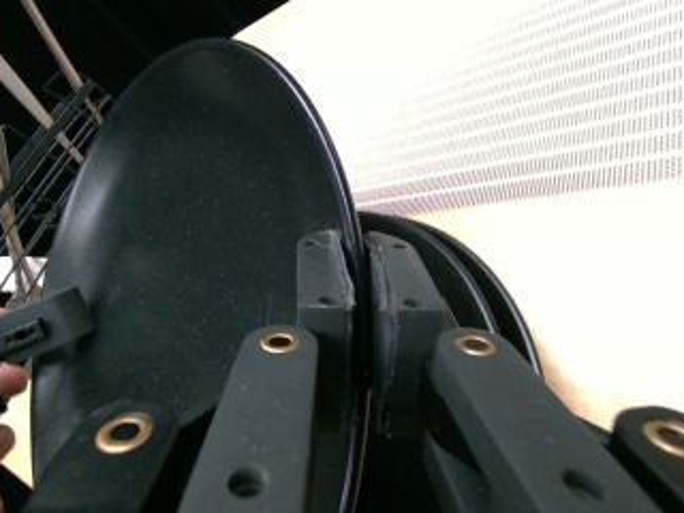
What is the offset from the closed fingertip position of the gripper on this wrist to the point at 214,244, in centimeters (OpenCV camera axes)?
(-5.3, -1.1, 7.2)

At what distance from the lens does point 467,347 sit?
0.242ft

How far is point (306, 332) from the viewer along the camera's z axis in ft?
0.25

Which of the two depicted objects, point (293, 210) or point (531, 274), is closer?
point (293, 210)

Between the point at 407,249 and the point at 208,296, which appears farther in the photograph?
the point at 208,296

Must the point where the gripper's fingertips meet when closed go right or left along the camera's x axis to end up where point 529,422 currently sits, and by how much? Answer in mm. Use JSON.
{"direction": "right", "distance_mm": 21}

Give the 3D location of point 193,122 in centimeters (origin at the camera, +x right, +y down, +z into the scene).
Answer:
(-6.2, -5.6, 19.1)

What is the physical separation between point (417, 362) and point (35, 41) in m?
1.33

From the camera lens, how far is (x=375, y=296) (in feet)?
0.30

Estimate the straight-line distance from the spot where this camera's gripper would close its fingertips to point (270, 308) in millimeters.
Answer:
57

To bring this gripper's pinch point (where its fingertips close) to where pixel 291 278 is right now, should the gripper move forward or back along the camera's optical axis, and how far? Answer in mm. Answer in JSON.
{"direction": "forward", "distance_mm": 40}

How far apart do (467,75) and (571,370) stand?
194mm

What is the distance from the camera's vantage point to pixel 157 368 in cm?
19.3

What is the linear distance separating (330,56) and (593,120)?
0.27 m

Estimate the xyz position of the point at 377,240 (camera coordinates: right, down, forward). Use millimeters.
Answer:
(8, -4, 105)

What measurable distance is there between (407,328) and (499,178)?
0.17m

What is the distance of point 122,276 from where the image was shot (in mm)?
218

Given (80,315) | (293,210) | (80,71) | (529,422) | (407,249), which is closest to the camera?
(529,422)

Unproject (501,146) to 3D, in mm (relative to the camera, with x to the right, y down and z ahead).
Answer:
(80, -56, 241)

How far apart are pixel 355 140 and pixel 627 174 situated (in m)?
0.17

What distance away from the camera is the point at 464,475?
0.07m

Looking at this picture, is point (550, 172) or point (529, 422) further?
point (550, 172)

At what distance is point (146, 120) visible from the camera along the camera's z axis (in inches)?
8.25

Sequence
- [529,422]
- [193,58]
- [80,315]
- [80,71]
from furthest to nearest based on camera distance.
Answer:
[80,71]
[80,315]
[193,58]
[529,422]

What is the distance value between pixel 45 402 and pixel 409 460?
18.0 centimetres

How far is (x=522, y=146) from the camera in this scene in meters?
0.23

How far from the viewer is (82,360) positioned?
221mm
